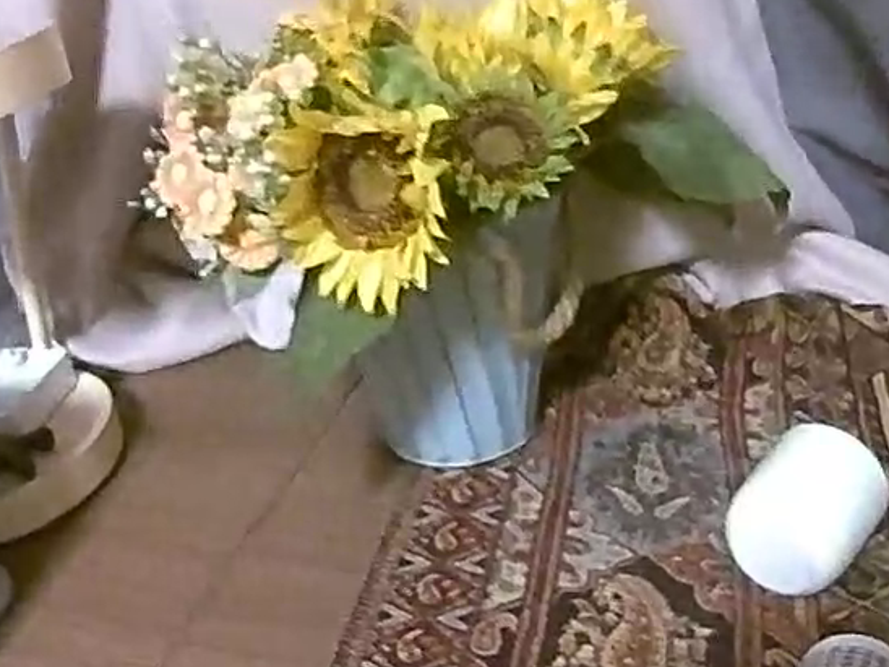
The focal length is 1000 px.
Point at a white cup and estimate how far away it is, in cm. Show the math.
Location: (808, 507)
Opposite edges: (755, 580), (858, 440)
Size in the image = sqrt((858 - 755)**2 + (580 - 440)**2) = 174 px
Physical size ~ 8.4 cm
Distance = focal length * physical size / size in the image = 1000 * 8.4 / 174 = 48.3 cm
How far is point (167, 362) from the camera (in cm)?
73.9
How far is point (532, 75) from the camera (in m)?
0.45
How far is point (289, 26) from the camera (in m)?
0.43
